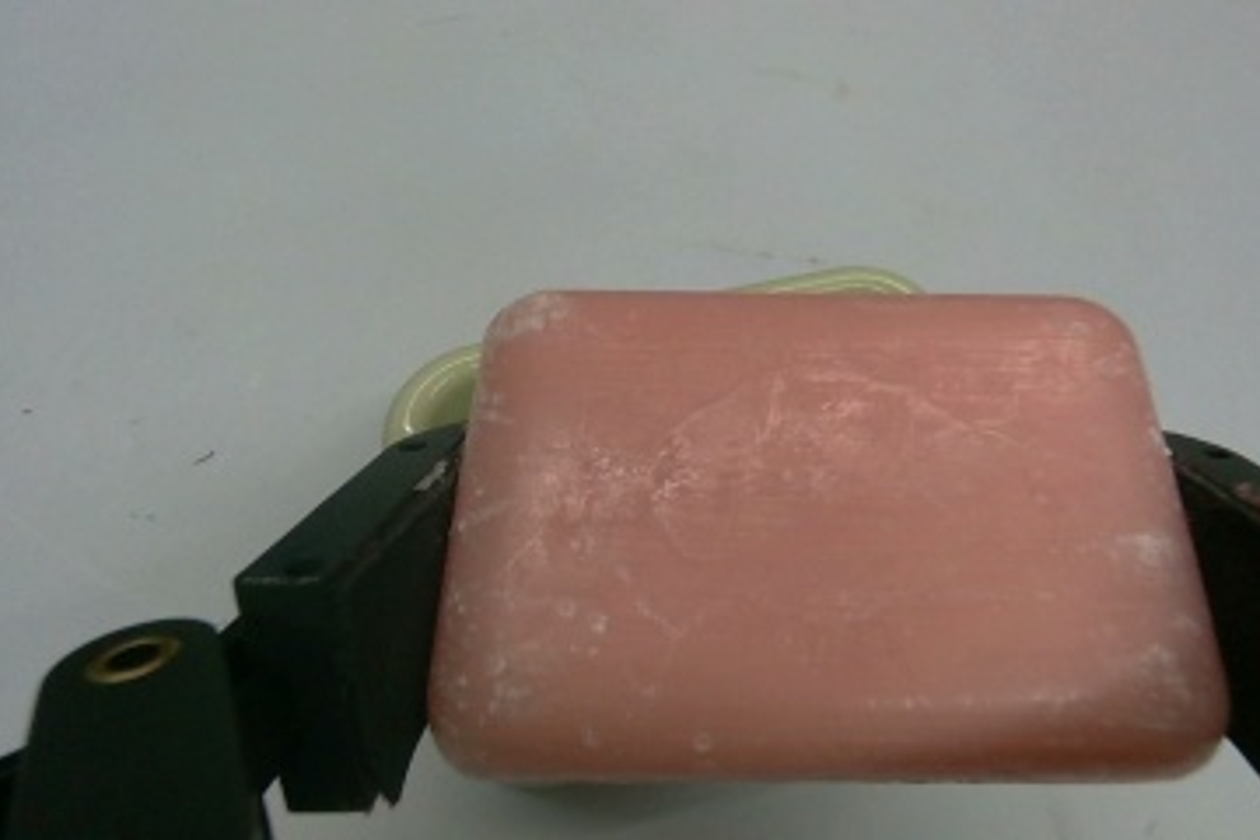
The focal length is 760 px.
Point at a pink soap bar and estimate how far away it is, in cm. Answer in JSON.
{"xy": [820, 565], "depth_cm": 7.3}
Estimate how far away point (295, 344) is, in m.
0.191
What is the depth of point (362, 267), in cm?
20.2
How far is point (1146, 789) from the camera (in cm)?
15.8
